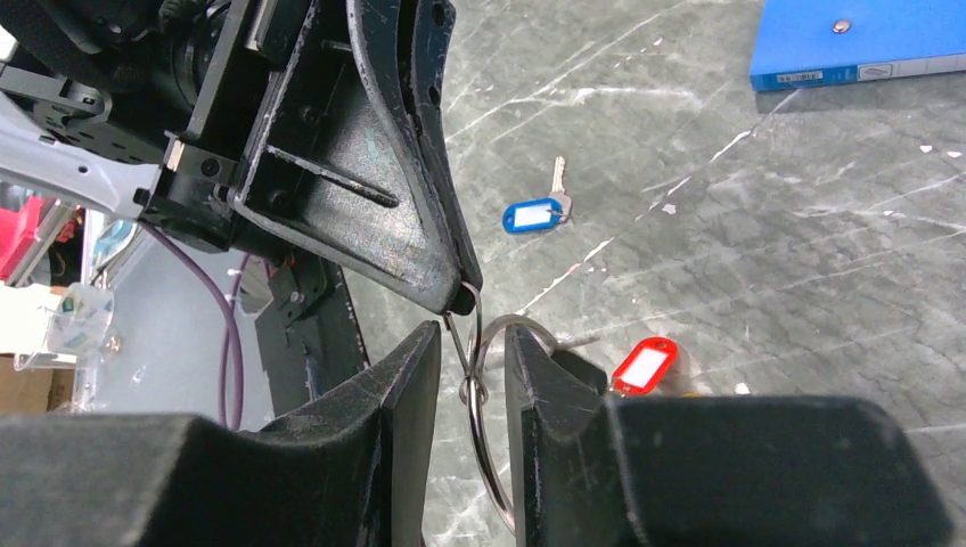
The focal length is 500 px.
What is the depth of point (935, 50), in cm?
22.9
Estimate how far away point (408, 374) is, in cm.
10.0
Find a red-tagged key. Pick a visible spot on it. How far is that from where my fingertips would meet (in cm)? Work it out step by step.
Where the fingertips would meet: pixel (472, 333), depth ≈ 14.9 cm
Red-tagged key: pixel (638, 375), depth ≈ 26.5 cm
Ahead = object depth - fingertip depth = 26.5 - 14.9 = 11.6 cm
Right of the fingertips ≈ 8.5 cm
Down from the fingertips ≈ 3.7 cm
Distance = √(ahead² + right² + down²) = √(11.6² + 8.5² + 3.7²) = 14.8 cm
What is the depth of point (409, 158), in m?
0.145
